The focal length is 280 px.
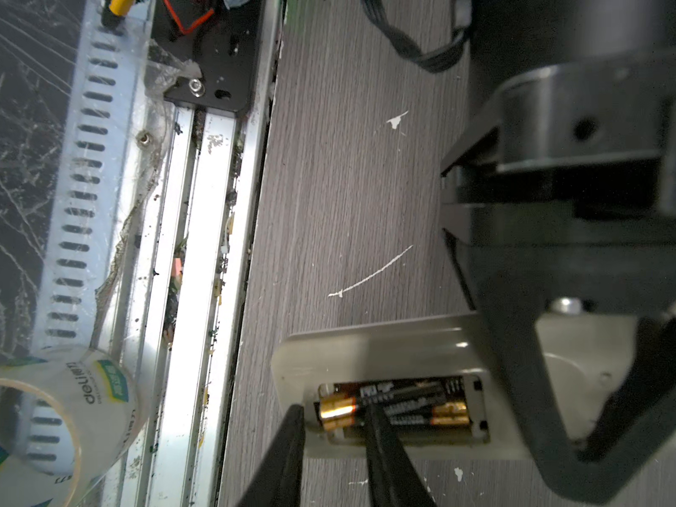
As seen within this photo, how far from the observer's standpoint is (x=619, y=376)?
8.0 centimetres

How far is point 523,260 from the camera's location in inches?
2.41

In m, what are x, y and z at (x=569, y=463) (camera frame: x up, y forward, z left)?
(-0.056, 0.080, -0.066)

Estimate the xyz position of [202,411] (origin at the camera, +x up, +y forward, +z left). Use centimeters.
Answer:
(-10.9, 20.8, 10.0)

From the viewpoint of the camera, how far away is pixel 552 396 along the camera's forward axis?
0.076m

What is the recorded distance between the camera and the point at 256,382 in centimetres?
21.5

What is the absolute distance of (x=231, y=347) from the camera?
0.213 meters

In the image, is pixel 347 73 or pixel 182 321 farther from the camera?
pixel 347 73

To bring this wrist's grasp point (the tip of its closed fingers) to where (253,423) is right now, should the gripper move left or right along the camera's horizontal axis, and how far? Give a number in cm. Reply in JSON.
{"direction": "left", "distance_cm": 6.2}

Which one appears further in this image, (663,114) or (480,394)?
(480,394)

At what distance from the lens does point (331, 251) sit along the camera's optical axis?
0.227 meters

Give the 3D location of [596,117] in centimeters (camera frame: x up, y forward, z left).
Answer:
(1.9, 4.2, -3.8)

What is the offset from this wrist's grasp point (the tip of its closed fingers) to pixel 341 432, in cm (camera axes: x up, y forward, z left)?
(-1.3, 1.4, -0.3)

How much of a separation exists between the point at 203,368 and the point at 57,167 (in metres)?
0.164

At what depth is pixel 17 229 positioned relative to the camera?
188 mm

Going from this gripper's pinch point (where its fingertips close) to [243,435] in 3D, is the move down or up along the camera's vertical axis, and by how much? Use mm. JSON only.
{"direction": "down", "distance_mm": 77}

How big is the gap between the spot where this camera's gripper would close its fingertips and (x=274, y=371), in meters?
0.031

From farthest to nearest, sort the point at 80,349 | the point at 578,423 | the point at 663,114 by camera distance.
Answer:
the point at 80,349
the point at 578,423
the point at 663,114

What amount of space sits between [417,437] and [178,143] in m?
0.228

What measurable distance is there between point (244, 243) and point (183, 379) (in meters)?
0.102

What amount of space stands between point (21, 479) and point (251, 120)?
0.269 m

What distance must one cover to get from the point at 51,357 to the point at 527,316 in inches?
9.54

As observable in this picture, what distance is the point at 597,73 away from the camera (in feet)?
0.133

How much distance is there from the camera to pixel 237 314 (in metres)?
0.215

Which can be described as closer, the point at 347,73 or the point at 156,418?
the point at 156,418

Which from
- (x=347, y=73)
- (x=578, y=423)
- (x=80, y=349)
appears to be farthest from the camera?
(x=347, y=73)
